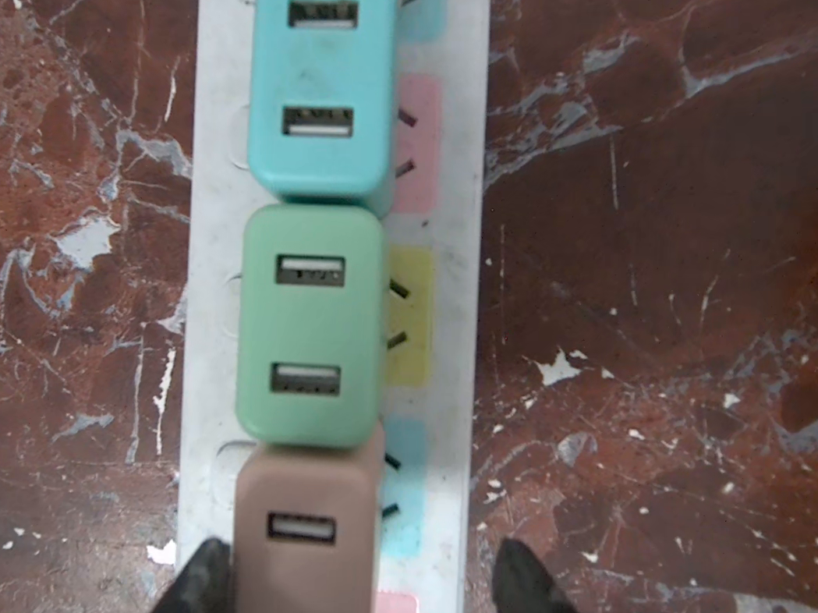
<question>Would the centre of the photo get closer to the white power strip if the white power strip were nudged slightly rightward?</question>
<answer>yes</answer>
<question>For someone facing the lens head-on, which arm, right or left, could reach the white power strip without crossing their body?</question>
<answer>right</answer>
